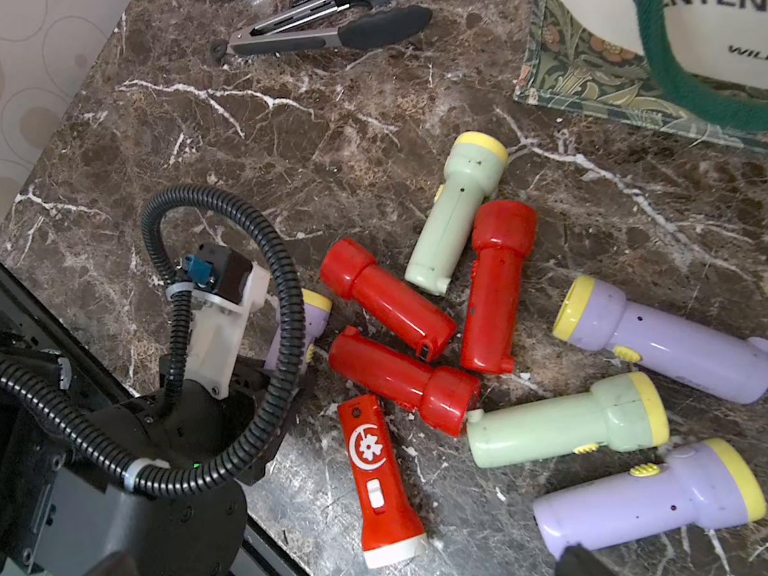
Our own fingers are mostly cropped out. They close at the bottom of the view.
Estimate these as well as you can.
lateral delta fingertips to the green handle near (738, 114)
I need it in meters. 0.210 meters to the right
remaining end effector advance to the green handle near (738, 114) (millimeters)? 193 millimeters
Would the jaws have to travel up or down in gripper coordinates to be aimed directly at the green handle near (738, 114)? up
